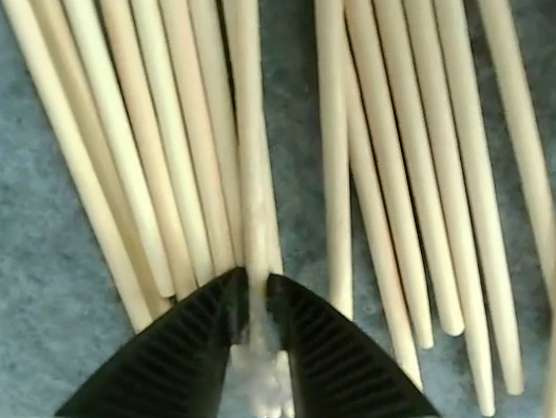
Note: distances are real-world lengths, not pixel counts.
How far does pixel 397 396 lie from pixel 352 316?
1.73 inches

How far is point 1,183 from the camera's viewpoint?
118 mm

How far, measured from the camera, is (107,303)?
0.423 ft

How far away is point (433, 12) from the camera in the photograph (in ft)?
0.330

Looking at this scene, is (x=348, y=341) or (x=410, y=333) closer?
(x=348, y=341)

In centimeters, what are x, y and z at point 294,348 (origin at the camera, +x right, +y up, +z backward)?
(0.4, -2.9, -9.9)

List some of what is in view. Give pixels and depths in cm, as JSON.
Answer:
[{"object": "pale wooden chopstick", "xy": [248, 185], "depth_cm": 11.4}]

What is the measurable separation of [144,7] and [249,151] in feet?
0.123

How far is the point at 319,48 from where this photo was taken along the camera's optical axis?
0.104 meters

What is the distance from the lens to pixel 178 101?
4.28 inches

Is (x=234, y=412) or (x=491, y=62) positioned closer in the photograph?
(x=491, y=62)

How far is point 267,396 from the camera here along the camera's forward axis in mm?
133

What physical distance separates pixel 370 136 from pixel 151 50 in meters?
0.053

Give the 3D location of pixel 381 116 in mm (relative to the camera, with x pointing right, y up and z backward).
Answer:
(24, 21, -108)

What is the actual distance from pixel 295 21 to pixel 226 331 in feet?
0.234

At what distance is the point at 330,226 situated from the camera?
4.70 inches

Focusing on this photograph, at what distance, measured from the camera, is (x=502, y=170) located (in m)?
0.115
